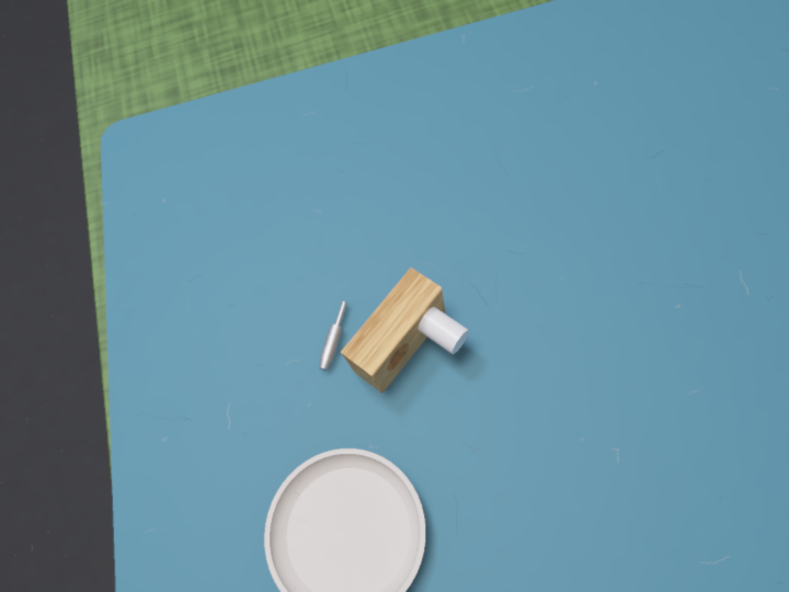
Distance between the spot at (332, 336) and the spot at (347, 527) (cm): 11.5 centimeters
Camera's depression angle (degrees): 65 deg
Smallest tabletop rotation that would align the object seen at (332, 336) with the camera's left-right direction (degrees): 75 deg
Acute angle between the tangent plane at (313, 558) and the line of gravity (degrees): 90 deg
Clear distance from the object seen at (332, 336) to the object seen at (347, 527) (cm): 5.2 centimeters
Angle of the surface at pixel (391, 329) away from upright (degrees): 90 deg
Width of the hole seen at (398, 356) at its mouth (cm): 2.0 centimeters
